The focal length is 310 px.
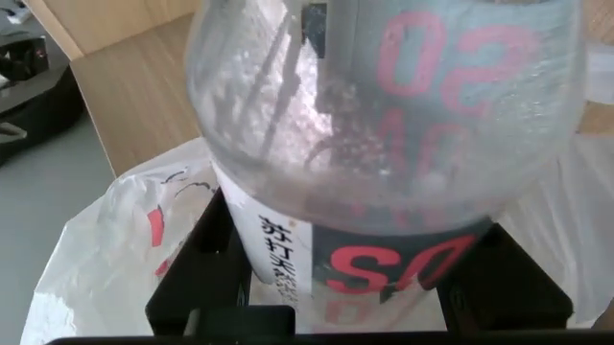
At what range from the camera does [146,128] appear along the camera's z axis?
40.3 cm

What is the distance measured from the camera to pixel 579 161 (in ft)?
0.642

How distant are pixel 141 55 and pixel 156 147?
0.194 metres

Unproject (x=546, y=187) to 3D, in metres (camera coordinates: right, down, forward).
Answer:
(0.162, 0.009, 0.206)

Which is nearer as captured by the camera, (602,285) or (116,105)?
(602,285)

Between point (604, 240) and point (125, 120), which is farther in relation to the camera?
point (125, 120)

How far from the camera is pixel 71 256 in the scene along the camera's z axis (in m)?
0.172

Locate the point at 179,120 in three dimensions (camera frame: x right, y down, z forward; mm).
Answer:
(-163, -71, 407)

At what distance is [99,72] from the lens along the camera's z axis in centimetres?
46.6

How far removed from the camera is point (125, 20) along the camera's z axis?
0.478 m

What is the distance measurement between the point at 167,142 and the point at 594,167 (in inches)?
15.89

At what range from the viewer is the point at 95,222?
0.605ft

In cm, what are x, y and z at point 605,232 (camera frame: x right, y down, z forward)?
(16.2, 3.1, 16.6)

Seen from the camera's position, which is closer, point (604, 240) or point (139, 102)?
point (604, 240)

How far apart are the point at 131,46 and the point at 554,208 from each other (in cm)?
57.6

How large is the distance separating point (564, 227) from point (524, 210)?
0.028 meters

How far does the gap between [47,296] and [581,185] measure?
0.308 meters

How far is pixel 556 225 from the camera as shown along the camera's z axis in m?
0.194

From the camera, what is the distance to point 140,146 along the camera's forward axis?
1.274ft

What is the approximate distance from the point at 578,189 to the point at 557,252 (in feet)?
0.135

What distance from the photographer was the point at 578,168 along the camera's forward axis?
7.68 inches
